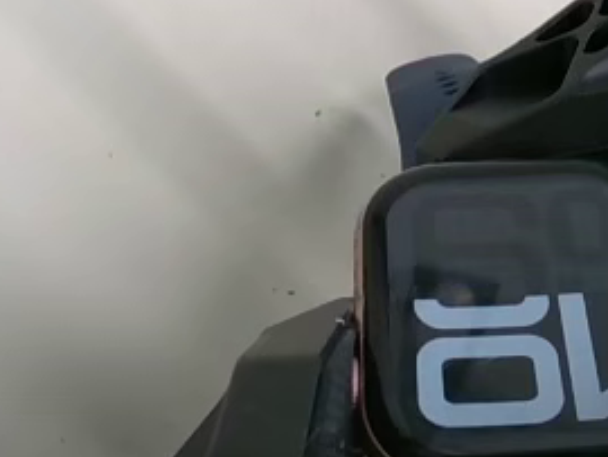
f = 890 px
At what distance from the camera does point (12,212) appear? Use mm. 171 mm.
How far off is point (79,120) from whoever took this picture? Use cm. 18.8 cm.
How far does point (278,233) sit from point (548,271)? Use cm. 11.5 cm.
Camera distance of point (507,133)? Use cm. 10.7 cm.
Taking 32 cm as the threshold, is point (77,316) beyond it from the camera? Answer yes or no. No.
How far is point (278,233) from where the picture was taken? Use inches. 8.0 in.
